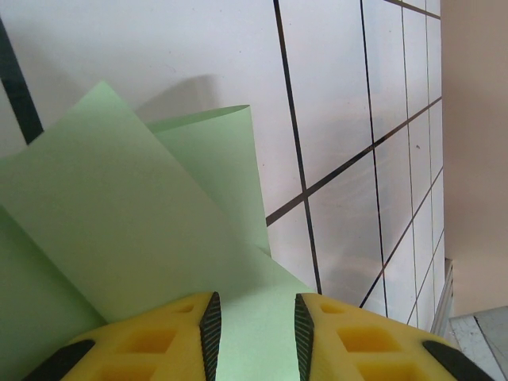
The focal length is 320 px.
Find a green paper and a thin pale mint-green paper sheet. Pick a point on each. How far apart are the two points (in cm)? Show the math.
Green paper: at (44, 313), depth ≈ 6.5 cm
Thin pale mint-green paper sheet: at (98, 192), depth ≈ 7.2 cm
Gap across the image ≈ 2.7 cm
Depth gap = 7.2 - 6.5 = 0.7 cm
Distance = √(gap across the image² + depth gap²) = √(2.7² + 0.7²) = 2.8 cm
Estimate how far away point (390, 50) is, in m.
0.24
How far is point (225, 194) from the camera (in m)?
0.11
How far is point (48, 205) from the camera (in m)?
0.06
